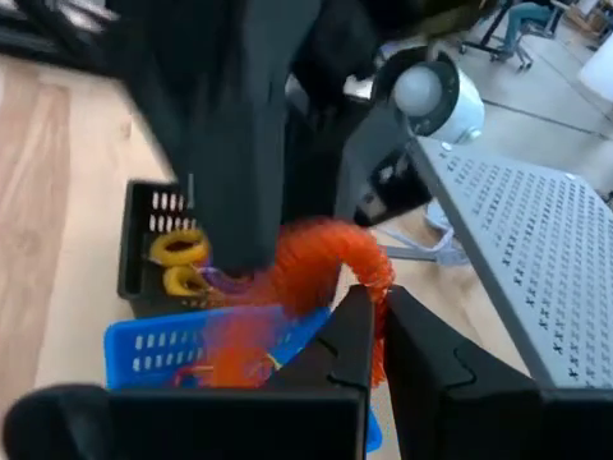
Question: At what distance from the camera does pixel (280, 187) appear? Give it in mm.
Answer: Approximately 90 mm.

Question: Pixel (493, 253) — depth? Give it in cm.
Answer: That's 27.6 cm.

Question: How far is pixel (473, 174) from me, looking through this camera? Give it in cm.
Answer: About 34.4 cm.

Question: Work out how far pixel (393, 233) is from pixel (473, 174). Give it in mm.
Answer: Best guess: 170 mm.

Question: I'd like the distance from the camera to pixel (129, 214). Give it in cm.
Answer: Depth: 31.8 cm.

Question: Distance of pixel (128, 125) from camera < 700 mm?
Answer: yes

